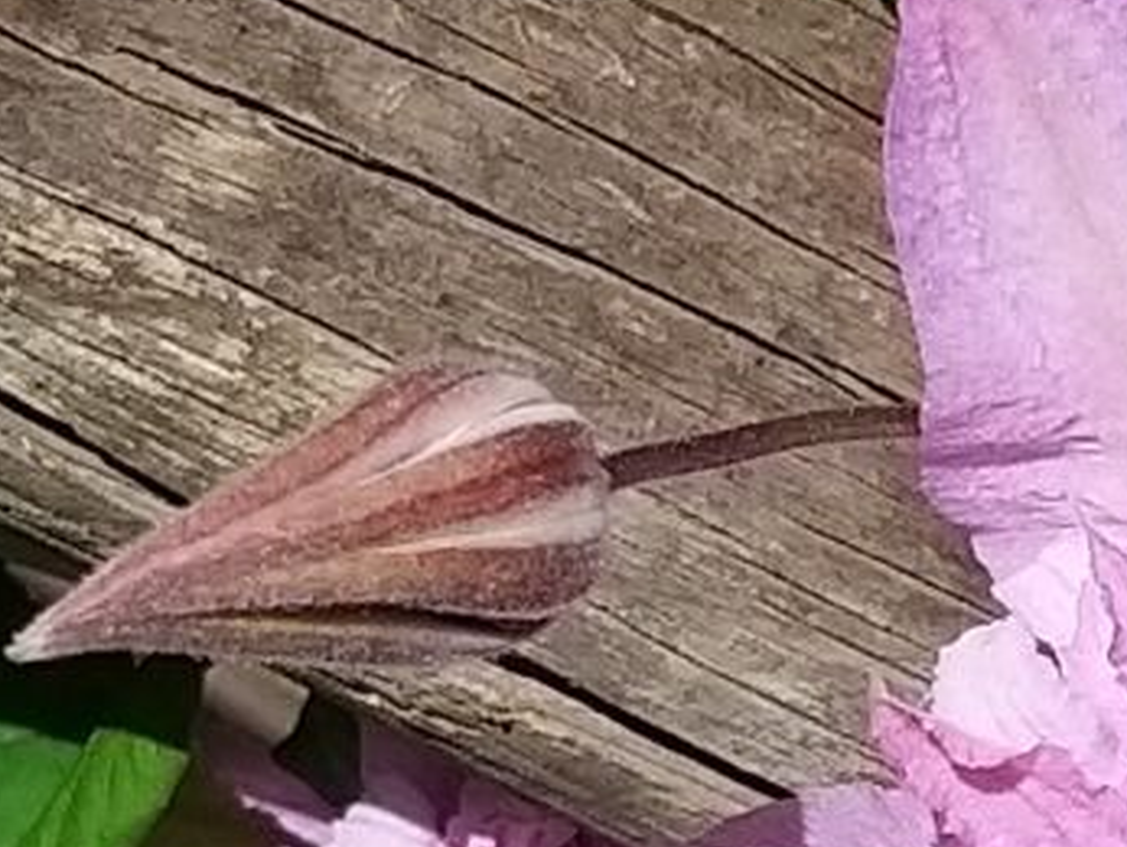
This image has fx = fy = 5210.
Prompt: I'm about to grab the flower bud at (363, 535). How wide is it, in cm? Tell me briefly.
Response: 1.6 centimeters, roughly.

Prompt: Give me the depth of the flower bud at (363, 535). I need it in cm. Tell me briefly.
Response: About 33.5 centimeters.

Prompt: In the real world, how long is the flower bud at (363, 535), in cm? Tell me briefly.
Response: 4.0 centimeters.

